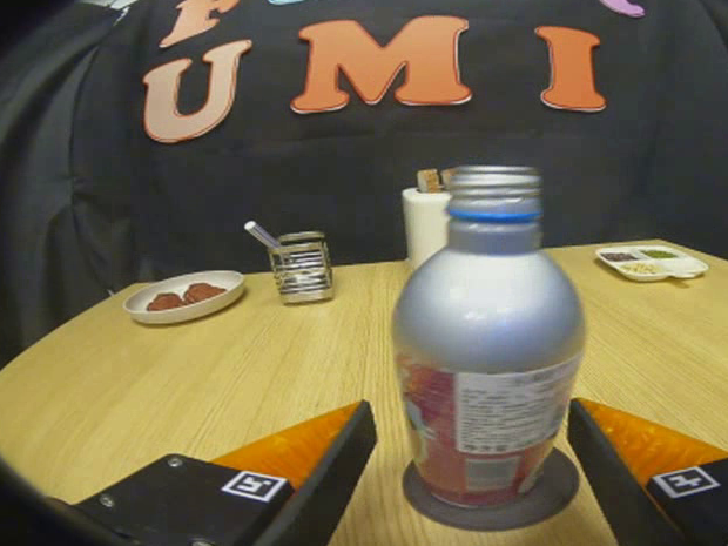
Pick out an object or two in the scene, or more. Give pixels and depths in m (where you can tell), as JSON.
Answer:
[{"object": "dark round coaster", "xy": [491, 518], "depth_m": 0.136}, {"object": "utensil", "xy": [261, 236]}, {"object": "wooden table", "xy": [168, 390], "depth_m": 0.301}, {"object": "silver bottle", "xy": [487, 343], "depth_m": 0.102}, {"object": "white roll", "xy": [425, 223], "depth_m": 0.469}]

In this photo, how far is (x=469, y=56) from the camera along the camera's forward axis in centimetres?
59.0

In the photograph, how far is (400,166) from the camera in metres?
0.678

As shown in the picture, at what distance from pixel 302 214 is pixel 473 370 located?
66.5cm

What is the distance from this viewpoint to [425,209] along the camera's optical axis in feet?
1.513

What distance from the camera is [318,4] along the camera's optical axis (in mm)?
581

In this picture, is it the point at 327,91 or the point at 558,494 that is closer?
the point at 558,494

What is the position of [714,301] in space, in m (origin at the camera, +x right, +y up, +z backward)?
(0.385, -0.037, -0.296)

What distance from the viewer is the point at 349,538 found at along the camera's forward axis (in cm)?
14.3

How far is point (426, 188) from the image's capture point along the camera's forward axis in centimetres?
49.1

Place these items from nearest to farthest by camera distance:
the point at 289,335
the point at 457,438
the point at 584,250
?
the point at 457,438 → the point at 289,335 → the point at 584,250

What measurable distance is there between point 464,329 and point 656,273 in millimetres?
446

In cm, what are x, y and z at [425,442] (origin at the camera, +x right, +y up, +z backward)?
(2.0, -7.3, -13.1)

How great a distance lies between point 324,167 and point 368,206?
0.119 m

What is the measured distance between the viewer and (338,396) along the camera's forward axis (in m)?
0.276

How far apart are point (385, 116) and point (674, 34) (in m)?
0.698

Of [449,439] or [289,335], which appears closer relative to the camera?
[449,439]

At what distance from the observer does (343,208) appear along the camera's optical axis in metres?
0.719
